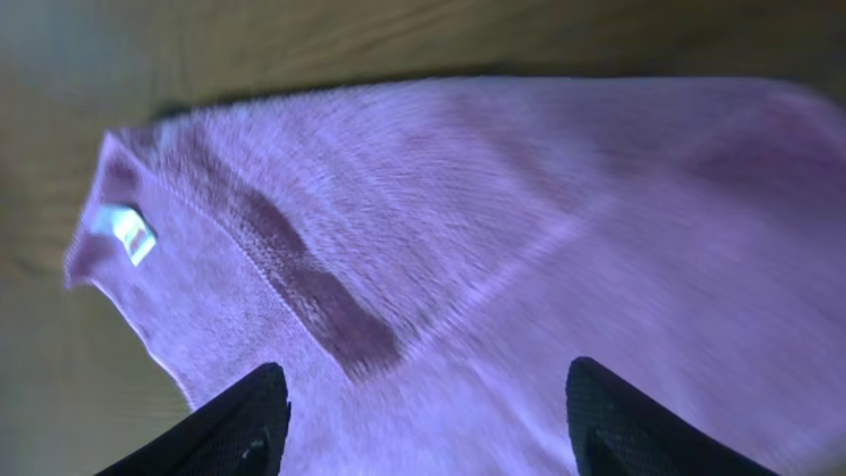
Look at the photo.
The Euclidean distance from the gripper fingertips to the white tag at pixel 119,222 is 24 cm.
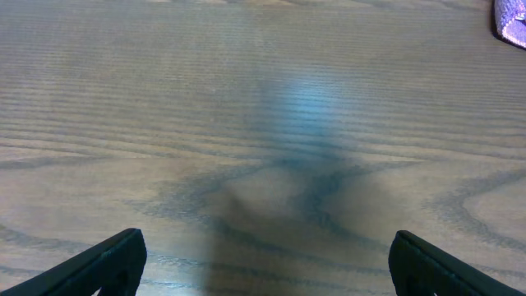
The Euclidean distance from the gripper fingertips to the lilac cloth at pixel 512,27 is 35 cm.
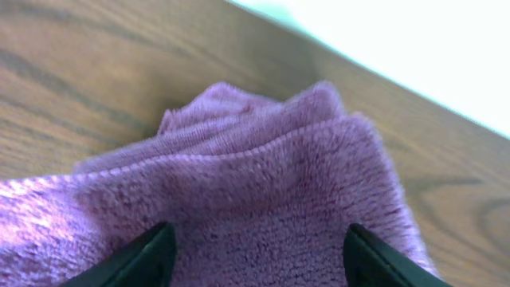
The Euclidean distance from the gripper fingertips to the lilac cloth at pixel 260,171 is 3 cm.
